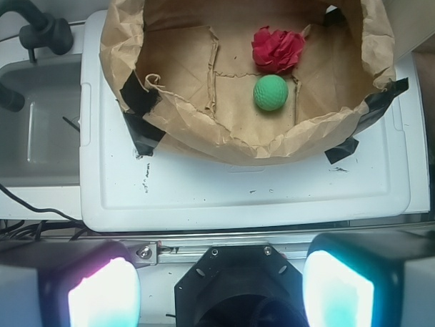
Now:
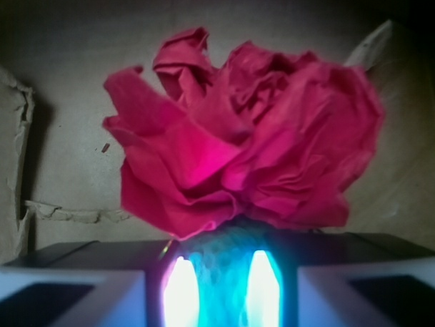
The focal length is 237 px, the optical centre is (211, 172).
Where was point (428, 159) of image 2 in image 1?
[328, 62]
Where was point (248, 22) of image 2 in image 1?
[277, 24]
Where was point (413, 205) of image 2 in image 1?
[323, 74]
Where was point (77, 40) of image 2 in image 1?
[227, 26]
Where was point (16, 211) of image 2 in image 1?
[210, 71]
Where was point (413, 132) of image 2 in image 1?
[323, 54]
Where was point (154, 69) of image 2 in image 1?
[258, 33]
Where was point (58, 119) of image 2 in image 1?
[221, 48]
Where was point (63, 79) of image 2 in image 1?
[223, 37]
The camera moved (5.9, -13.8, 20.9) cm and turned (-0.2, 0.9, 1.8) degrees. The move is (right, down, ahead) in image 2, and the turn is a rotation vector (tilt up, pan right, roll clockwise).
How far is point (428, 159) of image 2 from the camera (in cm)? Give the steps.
Same point in image 1: (328, 62)
Lens distortion: too large to triangulate
Depth by eye ≈ 7.6 cm
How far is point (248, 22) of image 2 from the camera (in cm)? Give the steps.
Same point in image 1: (277, 24)
Lens distortion: too large to triangulate
Depth by eye ≈ 8.2 cm
